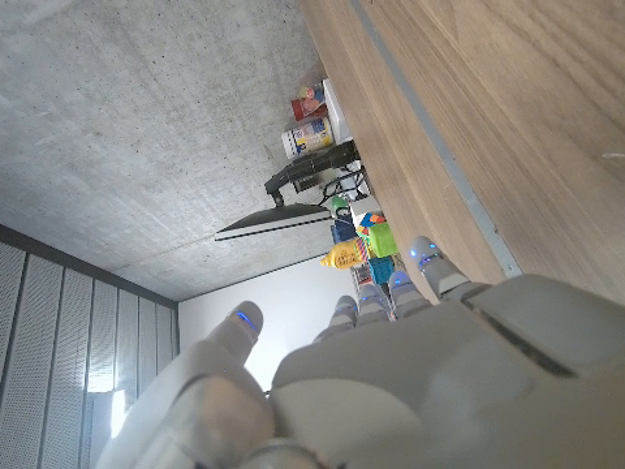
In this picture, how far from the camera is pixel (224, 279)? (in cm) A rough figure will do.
233 centimeters
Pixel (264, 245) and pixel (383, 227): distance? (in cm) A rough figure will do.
152 centimeters
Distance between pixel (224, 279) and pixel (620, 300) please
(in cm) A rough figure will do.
237 centimeters
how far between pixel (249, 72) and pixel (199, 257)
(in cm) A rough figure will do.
127 centimeters
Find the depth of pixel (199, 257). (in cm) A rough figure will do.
195 centimeters
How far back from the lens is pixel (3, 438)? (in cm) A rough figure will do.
102 centimeters
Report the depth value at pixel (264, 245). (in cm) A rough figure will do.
208 centimeters
